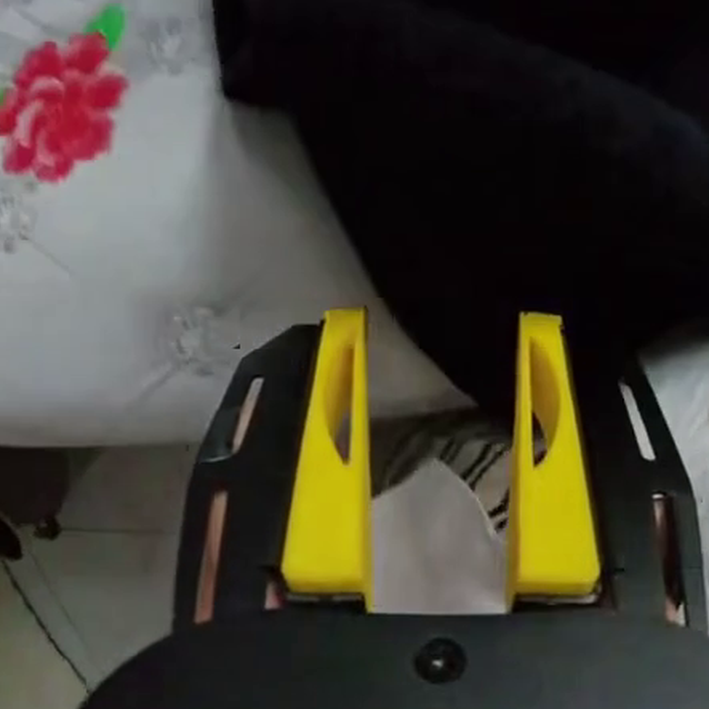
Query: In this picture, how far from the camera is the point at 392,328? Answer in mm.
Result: 226
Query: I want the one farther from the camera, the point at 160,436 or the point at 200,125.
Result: point at 160,436
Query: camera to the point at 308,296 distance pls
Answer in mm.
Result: 219
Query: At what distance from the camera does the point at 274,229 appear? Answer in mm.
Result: 213
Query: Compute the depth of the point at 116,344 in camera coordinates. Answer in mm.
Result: 223
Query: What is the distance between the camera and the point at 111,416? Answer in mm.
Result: 240
